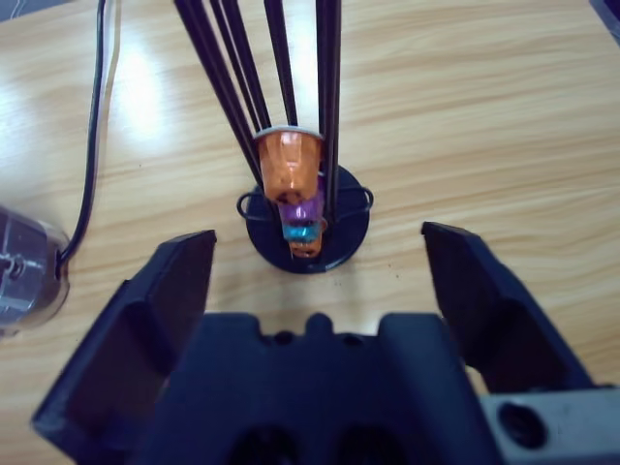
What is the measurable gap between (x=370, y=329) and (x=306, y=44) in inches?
12.33

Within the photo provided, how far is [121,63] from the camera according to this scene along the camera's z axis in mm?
319

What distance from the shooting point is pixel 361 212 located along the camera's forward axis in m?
0.257

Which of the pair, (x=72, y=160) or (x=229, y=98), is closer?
(x=229, y=98)

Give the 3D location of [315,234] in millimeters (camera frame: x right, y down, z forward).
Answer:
(-2, -7, 189)

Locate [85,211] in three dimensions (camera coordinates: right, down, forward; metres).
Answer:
(-0.215, -0.032, 0.264)

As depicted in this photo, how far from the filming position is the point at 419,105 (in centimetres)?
29.5

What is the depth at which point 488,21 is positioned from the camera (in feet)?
1.071

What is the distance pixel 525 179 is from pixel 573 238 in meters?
0.067

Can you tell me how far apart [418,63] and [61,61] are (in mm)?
412

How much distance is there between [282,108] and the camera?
29.8cm

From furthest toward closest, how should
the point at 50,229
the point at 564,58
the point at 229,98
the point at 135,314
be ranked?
the point at 564,58 → the point at 50,229 → the point at 229,98 → the point at 135,314

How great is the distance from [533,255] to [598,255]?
0.059 metres

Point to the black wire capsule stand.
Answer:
(343, 238)

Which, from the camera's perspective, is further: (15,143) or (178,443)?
(15,143)

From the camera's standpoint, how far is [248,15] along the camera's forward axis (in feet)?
1.102

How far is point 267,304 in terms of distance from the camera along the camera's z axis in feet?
0.791

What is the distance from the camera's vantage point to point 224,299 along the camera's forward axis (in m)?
0.243
